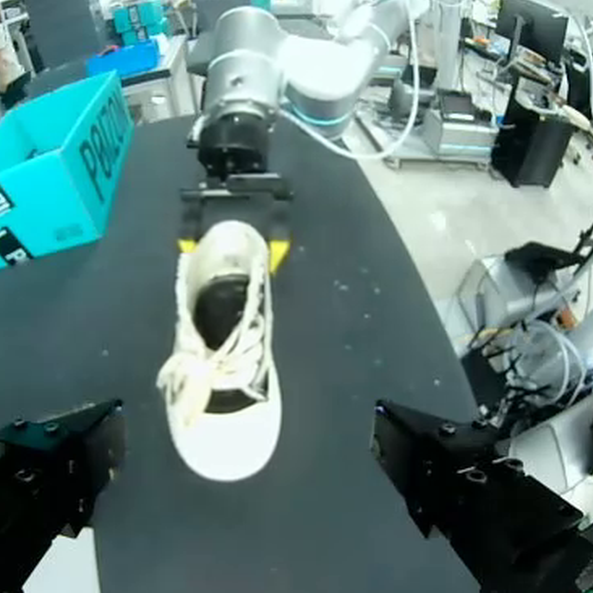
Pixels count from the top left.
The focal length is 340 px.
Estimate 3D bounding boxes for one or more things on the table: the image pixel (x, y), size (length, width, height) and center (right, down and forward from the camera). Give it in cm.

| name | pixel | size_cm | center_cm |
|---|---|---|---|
| white shoe | [219, 384] | [26.3, 9.1, 9.5] | [-6.3, 2.6, 29.8] |

